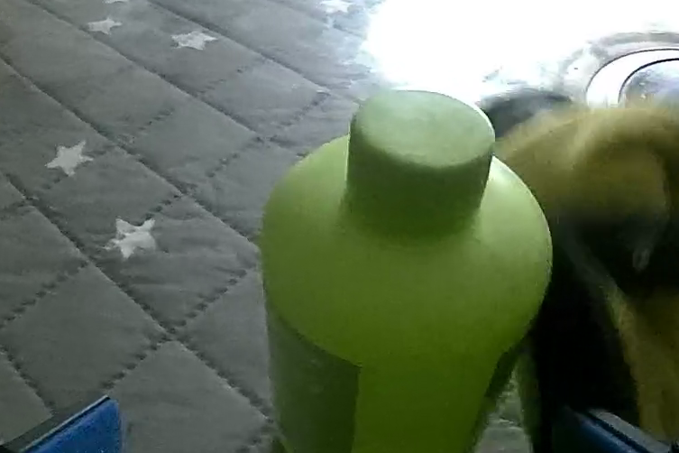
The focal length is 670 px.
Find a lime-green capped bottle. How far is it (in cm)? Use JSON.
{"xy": [399, 299], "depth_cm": 13.1}
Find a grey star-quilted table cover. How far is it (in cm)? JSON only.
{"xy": [20, 180], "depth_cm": 29.2}
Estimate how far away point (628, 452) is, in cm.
10.3
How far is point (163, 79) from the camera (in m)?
0.352
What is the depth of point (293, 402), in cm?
16.2
